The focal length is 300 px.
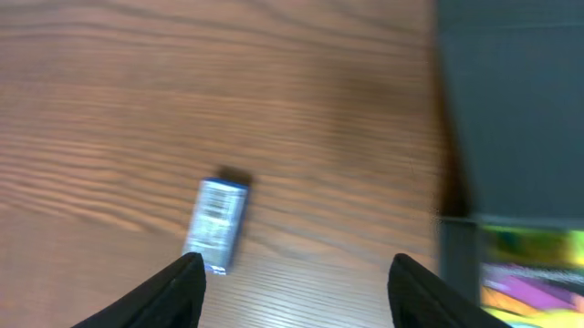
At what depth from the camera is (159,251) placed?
0.919 feet

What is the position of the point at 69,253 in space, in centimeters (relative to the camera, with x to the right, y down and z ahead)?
(-22.7, 9.0, 29.5)

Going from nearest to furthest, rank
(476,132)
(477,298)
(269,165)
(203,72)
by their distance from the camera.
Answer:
(477,298)
(476,132)
(269,165)
(203,72)

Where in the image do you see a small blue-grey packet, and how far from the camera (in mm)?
(216, 226), 250 mm

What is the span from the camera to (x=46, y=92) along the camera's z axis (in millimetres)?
327

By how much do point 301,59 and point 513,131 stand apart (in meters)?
0.18

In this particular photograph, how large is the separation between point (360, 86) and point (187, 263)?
230 mm

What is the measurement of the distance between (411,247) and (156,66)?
0.991 ft

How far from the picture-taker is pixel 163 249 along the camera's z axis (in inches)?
11.02

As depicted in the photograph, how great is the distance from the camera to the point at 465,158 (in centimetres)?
18.7

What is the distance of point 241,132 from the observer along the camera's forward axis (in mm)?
283

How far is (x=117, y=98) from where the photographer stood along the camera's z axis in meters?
0.31

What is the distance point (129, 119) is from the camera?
0.30 metres

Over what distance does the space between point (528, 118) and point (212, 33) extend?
0.931 feet

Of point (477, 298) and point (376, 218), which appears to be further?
point (376, 218)

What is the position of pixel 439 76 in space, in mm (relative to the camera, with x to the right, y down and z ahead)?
(127, -78, 259)

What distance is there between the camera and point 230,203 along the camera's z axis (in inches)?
9.87

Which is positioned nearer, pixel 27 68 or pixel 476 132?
pixel 476 132

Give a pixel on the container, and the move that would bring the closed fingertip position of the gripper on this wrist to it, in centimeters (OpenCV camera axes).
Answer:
[511,110], offset (15.1, -7.1, 10.8)
